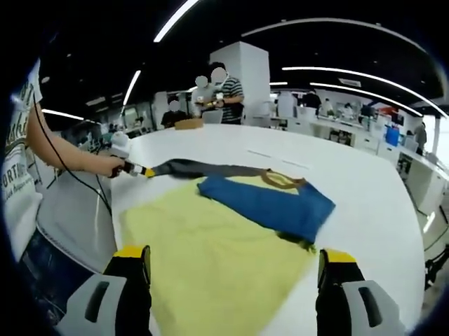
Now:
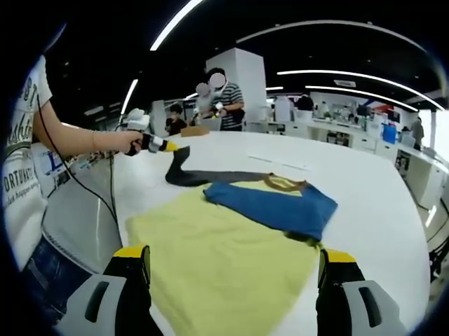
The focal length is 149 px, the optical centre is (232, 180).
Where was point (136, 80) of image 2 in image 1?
[139, 71]
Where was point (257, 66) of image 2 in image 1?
[262, 60]
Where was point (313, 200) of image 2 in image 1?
[310, 199]
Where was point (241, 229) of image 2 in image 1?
[233, 226]
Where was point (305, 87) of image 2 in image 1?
[310, 83]
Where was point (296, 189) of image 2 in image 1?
[293, 186]
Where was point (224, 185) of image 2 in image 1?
[219, 179]
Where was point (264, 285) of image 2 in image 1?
[251, 287]
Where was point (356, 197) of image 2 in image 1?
[354, 199]
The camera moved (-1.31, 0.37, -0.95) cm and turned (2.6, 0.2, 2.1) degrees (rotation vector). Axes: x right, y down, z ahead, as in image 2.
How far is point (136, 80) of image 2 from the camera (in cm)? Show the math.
Match in image 1: (139, 71)
Lens distortion: too large to triangulate
Depth by eye: about 290.1 cm
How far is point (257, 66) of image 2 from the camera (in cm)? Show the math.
Match in image 1: (262, 60)
Lens distortion: too large to triangulate
Depth by eye: about 273.9 cm
